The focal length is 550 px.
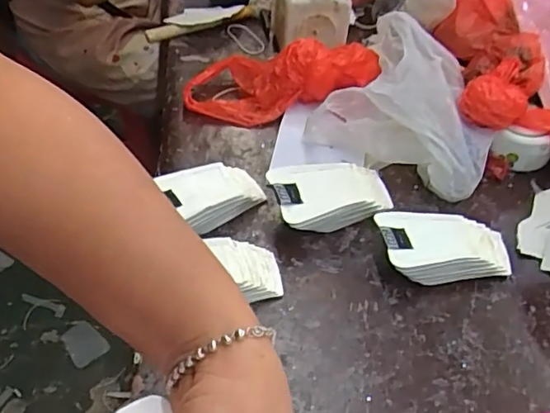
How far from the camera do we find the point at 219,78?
2.920ft

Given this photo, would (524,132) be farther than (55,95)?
Yes

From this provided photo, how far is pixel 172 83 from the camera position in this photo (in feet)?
2.979

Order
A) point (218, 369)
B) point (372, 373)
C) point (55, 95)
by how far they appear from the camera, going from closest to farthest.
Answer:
1. point (218, 369)
2. point (55, 95)
3. point (372, 373)

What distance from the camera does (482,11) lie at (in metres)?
0.826

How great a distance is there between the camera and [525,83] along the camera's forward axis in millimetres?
734

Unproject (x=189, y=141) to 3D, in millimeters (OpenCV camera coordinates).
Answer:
(-124, -93, 798)

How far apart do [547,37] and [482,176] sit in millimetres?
232

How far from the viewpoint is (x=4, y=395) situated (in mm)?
1296

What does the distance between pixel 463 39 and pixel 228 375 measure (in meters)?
0.741

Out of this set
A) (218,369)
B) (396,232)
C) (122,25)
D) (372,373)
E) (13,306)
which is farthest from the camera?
(13,306)

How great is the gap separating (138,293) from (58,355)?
123.8 cm

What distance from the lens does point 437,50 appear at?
2.555 feet

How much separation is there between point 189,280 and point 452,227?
46.2 centimetres

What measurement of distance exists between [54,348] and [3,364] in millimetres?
118

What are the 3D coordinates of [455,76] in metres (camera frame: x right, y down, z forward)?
(0.257, -0.185, 0.787)

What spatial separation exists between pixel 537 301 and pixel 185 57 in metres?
0.662

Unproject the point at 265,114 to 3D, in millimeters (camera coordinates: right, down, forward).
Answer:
(-14, -139, 835)

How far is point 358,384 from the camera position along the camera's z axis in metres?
0.560

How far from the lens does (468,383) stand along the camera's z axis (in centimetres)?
56.3

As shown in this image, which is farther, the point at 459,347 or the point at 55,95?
the point at 459,347

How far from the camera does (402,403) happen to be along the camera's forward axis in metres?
0.549

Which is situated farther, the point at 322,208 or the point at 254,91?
the point at 254,91
